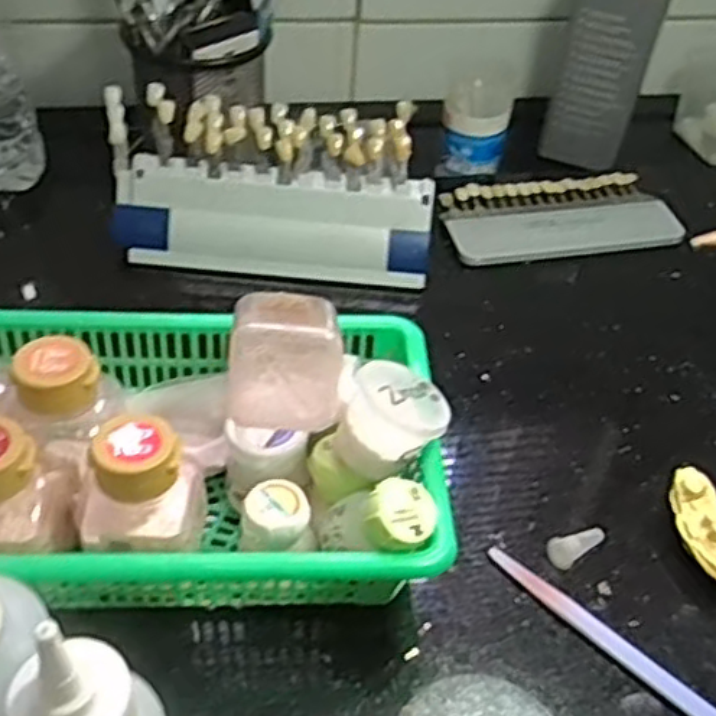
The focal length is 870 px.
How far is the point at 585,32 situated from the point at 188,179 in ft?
0.901

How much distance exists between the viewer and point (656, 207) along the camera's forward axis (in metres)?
0.545

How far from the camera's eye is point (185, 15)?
1.600 feet

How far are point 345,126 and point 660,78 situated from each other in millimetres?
341

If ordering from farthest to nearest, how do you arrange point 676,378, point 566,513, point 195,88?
point 195,88 > point 676,378 > point 566,513

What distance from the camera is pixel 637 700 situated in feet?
1.078

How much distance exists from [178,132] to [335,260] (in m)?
0.111

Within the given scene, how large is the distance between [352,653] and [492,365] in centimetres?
17.7

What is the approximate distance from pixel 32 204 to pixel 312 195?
0.756 ft

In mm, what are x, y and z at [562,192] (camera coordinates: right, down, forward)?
(132, -107, 563)

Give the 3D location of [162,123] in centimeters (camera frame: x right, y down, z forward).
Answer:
(-10.7, -12.8, 47.8)

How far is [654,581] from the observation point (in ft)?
1.201

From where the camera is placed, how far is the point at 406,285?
0.491 metres

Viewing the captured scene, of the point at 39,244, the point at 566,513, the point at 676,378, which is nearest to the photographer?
the point at 566,513

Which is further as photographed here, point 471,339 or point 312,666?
point 471,339

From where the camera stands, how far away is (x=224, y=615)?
342 mm

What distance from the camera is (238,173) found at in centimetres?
48.3

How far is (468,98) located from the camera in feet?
1.873

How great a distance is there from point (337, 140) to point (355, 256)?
6.3 centimetres

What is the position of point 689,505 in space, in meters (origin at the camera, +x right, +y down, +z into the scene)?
(0.143, 0.064, 0.372)

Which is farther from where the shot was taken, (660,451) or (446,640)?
(660,451)

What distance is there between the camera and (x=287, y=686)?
324 millimetres

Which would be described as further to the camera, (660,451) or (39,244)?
(39,244)
